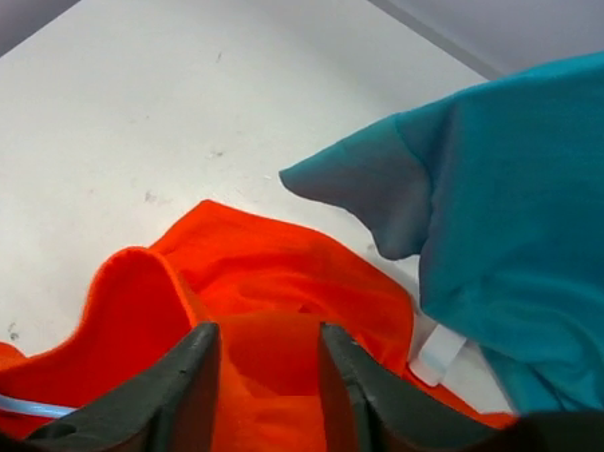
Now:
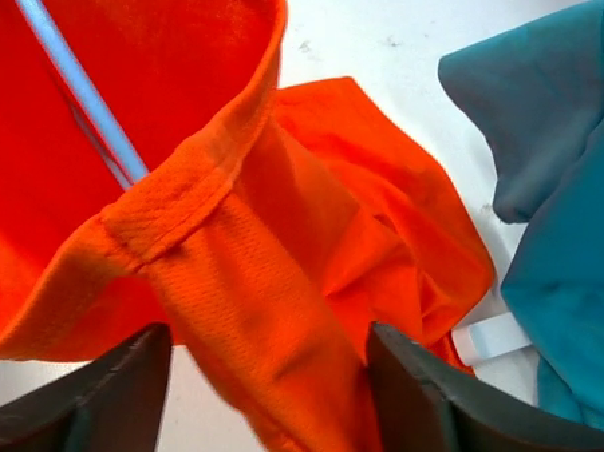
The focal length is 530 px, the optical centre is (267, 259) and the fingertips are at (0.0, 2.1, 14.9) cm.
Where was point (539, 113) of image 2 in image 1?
[382, 191]
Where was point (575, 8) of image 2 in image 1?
[372, 128]
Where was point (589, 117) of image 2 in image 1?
[423, 185]
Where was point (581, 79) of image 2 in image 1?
[405, 167]
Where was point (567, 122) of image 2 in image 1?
[407, 191]
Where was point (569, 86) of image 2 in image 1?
[398, 172]
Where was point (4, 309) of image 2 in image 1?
out of view
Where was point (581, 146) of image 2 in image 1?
[428, 205]
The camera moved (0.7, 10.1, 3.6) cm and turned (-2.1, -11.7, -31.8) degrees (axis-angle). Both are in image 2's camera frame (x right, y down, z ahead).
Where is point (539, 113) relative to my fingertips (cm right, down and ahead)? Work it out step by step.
In image 1: (382, 191)
Lens distortion: small
Corrected for the turn = (382, 191) rotated by (2.1, 11.7, 31.8) degrees = (524, 274)
Parallax in y = 274 − 113 = 161 px
Pixels from centre = 274 − 259 = 15 px
Depth = (focal length × move down − pixels from centre × move ahead) ÷ parallax = (530 × 10.1 − 15 × 3.6) ÷ 161 = (5353 − 54) ÷ 161 = 5299 ÷ 161 = 32.9 cm
Right of the camera ≈ 17.1 cm
Down from the camera ≈ -9.3 cm
Offset = (right, down, depth) − fingertips = (17.1, -9.3, 32.9) − (0.0, 2.1, 14.9) = (17.1, -11.4, 18.0) cm
Is that point where the fingertips would close? no
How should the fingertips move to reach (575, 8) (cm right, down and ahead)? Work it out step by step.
In image 1: (372, 128)
Lens distortion: small
Corrected for the turn = (372, 128) rotated by (2.1, 11.7, 31.8) degrees = (552, 210)
Parallax in y = 210 − 8 = 202 px
Pixels from centre = 210 − 259 = -49 px
Depth = (focal length × move down − pixels from centre × move ahead) ÷ parallax = (530 × 10.1 − (-49) × 3.6) ÷ 202 = (5353 − (-176.4)) ÷ 202 = 5529.4 ÷ 202 = 27.4 cm
Right of the camera ≈ 16.2 cm
Down from the camera ≈ -13.2 cm
Offset = (right, down, depth) − fingertips = (16.2, -13.2, 27.4) − (0.0, 2.1, 14.9) = (16.2, -15.3, 12.5) cm
Is that point where the fingertips would close? no
